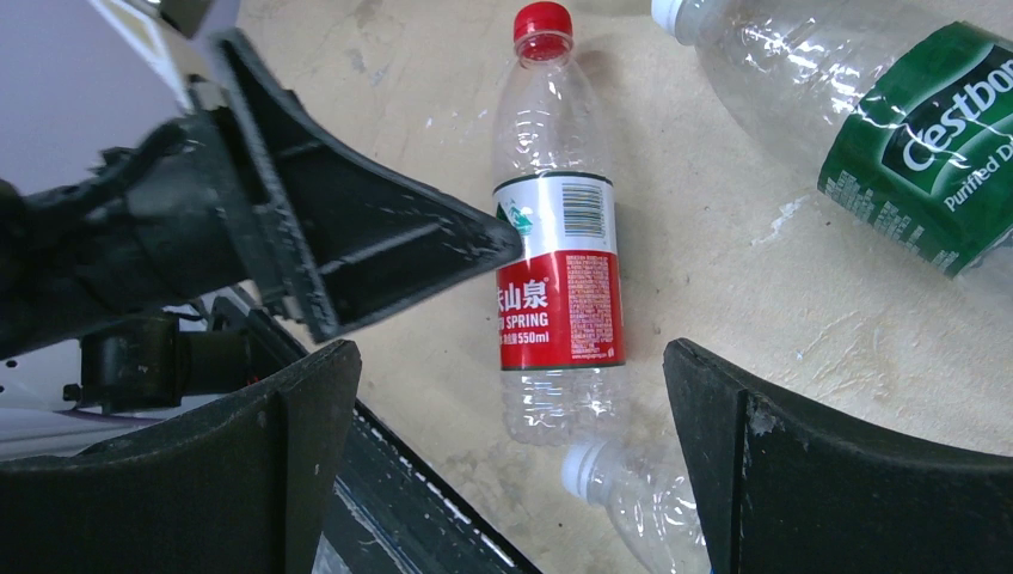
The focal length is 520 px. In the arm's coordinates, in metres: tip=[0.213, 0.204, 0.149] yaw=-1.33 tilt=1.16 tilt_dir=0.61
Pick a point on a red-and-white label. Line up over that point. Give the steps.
Red-and-white label: at (560, 305)
Spot straight below the gripper: (693, 353)
Offset right in the image ≈ -0.036 m
Offset up in the image ≈ 0.022 m
Image right, in the arm's axes = (cos(yaw), sin(yaw)) = (cos(-1.33), sin(-1.33)) = (0.238, -0.971)
Image up, in the arm's axes = (-sin(yaw), cos(yaw)) = (0.971, 0.238)
Move = offset right * image right + offset up * image up = -0.036 * (0.238, -0.971) + 0.022 * (0.971, 0.238) = (0.013, 0.040) m
Target = tip + move = (0.213, 0.204) + (0.013, 0.040) = (0.226, 0.244) m
Distance to move = sqrt(0.013^2 + 0.040^2) = 0.042 m
Lined up to begin with (within 0.02 m)? 0.042 >= 0.02, so no
